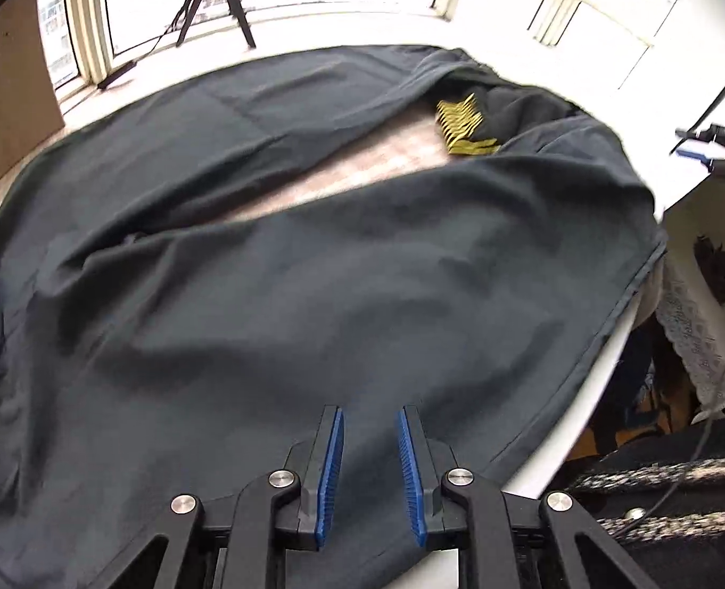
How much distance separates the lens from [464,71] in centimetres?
30.6

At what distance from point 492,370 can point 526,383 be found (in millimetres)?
25

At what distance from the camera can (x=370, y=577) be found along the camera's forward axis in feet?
0.353

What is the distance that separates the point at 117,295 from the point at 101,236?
0.197 feet

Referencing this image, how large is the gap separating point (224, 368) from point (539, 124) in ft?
1.081

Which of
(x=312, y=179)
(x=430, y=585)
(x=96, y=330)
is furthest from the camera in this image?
(x=312, y=179)

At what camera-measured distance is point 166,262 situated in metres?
0.171

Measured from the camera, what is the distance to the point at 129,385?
0.141 meters

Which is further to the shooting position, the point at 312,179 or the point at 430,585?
the point at 312,179

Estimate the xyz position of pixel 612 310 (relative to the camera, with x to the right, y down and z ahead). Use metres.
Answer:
(0.186, 0.007, 0.192)

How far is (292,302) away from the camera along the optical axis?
0.564 ft

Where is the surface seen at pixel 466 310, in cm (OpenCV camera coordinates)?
(5.9, 0.9, 18.1)

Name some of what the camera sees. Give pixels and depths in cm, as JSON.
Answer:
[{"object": "table", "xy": [579, 394], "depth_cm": 17.0}, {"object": "dark trousers", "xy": [297, 287], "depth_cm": 17.8}]

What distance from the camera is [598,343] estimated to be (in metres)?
0.180

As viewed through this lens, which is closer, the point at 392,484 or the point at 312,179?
the point at 392,484

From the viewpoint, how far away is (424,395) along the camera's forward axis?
0.152 m

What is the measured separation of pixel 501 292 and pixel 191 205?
8.60 inches

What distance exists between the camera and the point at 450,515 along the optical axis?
5.9cm
